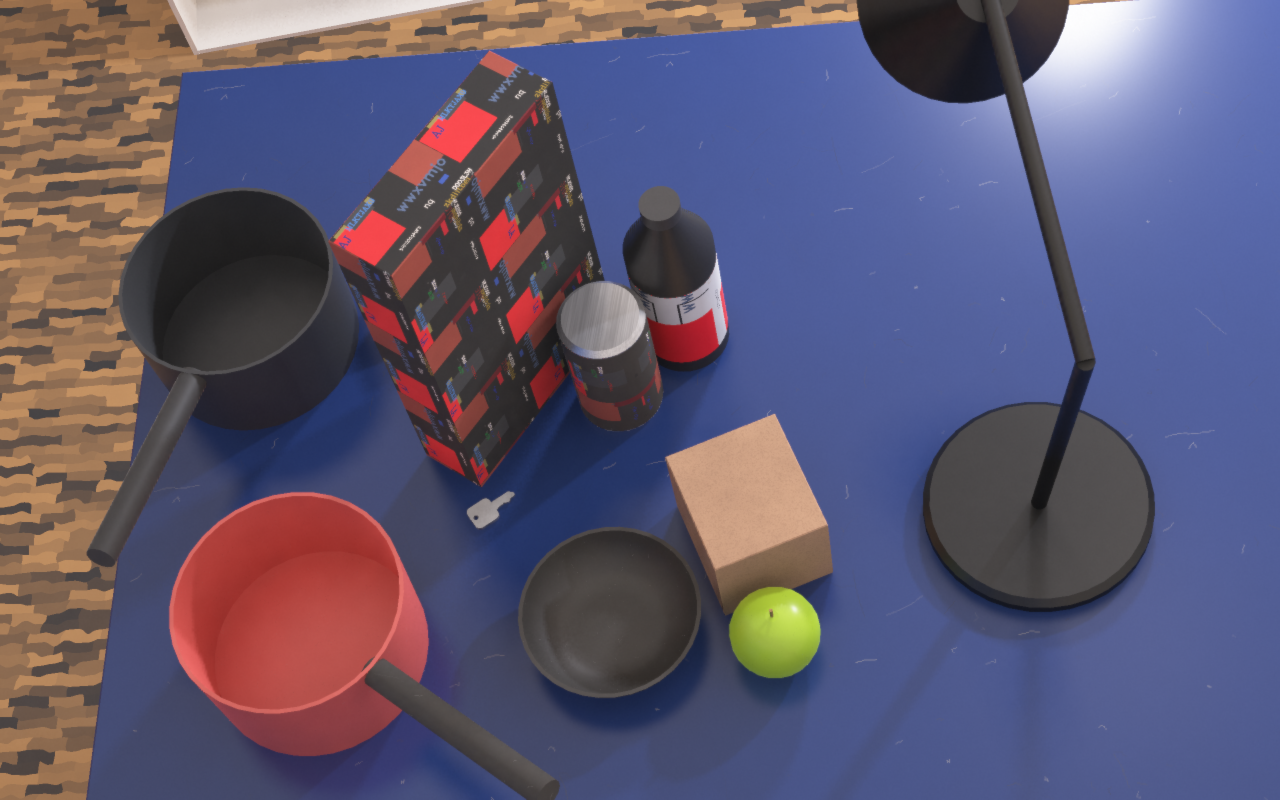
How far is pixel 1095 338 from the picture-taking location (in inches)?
64.90

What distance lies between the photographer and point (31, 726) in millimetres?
2319

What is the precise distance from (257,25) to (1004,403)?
4.700ft

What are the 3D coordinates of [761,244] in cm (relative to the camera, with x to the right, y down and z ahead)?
(9.8, -12.5, 172.7)

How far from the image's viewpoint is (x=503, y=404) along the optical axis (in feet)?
5.30

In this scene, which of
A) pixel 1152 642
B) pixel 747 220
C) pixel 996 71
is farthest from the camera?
pixel 747 220

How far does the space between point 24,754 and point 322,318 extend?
898 millimetres

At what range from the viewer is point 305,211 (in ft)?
5.52

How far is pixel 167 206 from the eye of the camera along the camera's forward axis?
5.969ft

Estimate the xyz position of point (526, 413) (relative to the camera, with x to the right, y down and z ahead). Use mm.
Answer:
(-88, 10, 1658)

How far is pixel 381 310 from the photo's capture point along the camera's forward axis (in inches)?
57.21

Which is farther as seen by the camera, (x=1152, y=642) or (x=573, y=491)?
(x=573, y=491)

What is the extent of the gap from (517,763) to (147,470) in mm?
370

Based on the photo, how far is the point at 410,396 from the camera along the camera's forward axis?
1.57m

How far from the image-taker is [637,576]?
1.59 meters

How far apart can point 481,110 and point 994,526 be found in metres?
0.48

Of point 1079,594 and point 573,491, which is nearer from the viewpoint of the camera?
point 1079,594

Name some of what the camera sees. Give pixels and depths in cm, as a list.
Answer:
- bowl [609,612]: 158.5 cm
- box [474,265]: 147.3 cm
